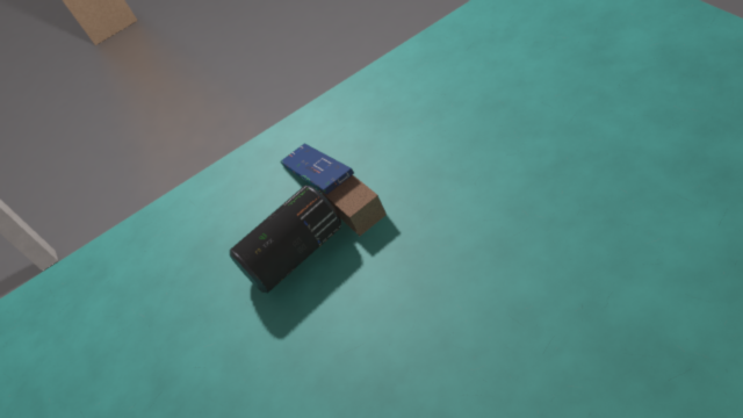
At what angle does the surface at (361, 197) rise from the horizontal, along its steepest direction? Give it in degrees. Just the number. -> 1
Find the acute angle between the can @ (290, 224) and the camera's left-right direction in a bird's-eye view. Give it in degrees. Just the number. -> 41
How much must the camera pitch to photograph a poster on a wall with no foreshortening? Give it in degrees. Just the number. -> 45
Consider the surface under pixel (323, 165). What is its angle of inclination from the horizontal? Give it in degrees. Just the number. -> 17
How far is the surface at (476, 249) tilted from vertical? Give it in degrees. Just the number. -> 90
